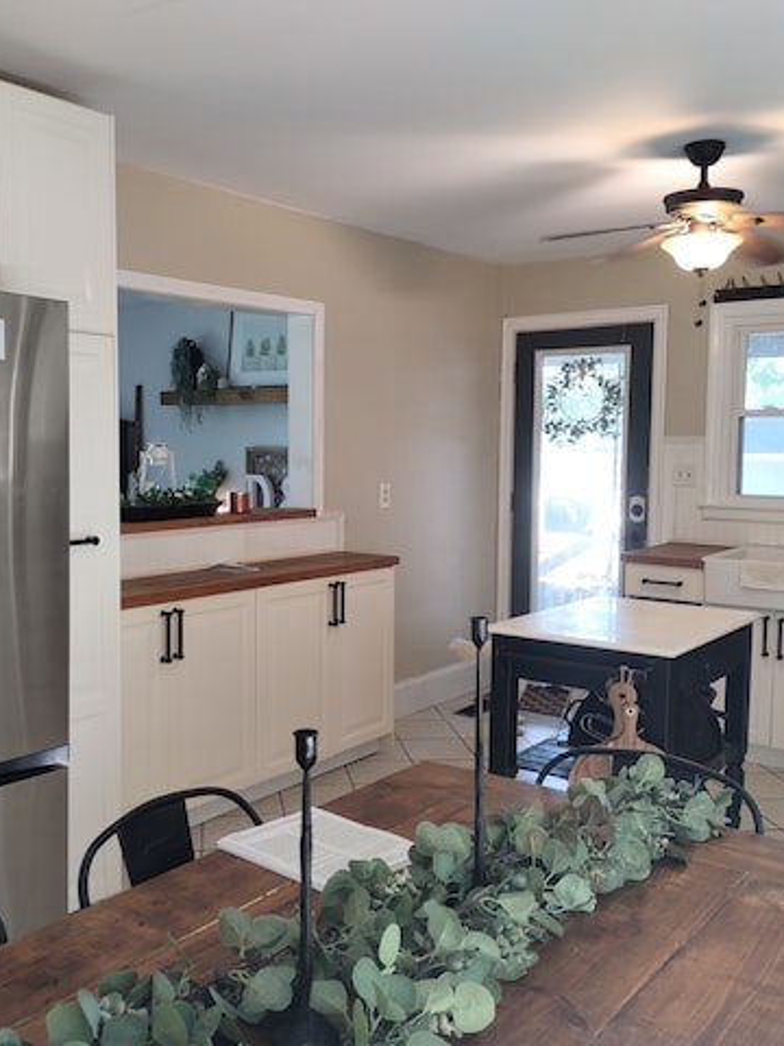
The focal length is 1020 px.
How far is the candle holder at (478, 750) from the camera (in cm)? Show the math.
Endpoints: (478, 614), (478, 884)
Physical span ≈ 38.8 cm
Span in the image = 884 − 614 = 270 px
Depth = focal length × physical span ÷ span in the image = 1020 × 38.8 ÷ 270 = 146.6 cm
